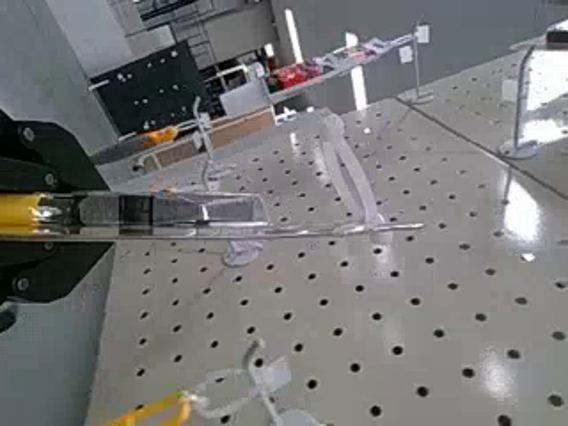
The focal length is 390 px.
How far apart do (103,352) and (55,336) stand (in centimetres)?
11.2

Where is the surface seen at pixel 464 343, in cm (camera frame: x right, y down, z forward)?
(11.0, 8.0, 23.7)

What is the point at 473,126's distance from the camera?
430mm

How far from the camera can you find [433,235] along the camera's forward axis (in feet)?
1.036

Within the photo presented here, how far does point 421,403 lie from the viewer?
21.5 cm

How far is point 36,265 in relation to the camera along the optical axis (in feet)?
0.336

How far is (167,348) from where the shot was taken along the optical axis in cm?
29.1

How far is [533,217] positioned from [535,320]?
100 millimetres

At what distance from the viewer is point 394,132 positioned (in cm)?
46.5

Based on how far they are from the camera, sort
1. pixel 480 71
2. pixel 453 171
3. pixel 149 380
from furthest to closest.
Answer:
pixel 480 71, pixel 453 171, pixel 149 380

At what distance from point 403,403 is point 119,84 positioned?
4400 mm

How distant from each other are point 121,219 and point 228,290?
0.230 m

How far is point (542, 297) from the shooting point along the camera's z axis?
24.9 cm

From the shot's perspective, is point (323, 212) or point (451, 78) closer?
point (323, 212)

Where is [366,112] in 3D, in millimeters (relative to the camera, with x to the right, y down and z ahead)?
(112, -137, 529)

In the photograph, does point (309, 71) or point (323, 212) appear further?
point (309, 71)

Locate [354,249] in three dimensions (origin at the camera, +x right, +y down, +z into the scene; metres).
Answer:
(0.058, 0.031, 0.324)

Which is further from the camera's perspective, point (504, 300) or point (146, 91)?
point (146, 91)

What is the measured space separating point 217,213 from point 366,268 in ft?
0.696

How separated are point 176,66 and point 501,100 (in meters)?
4.210

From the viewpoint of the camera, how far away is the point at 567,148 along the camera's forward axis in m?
0.361

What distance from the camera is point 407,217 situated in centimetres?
34.0

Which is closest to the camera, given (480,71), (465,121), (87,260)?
(87,260)
